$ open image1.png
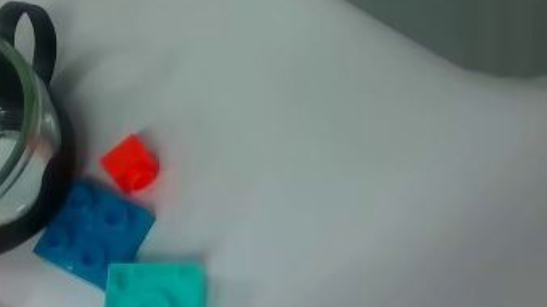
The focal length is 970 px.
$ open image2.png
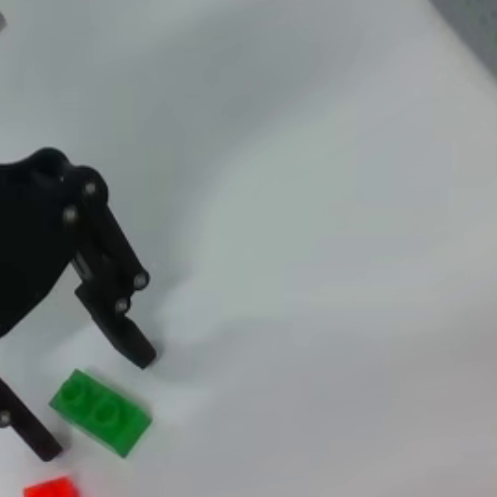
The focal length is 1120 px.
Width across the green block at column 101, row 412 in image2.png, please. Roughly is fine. 0.02m
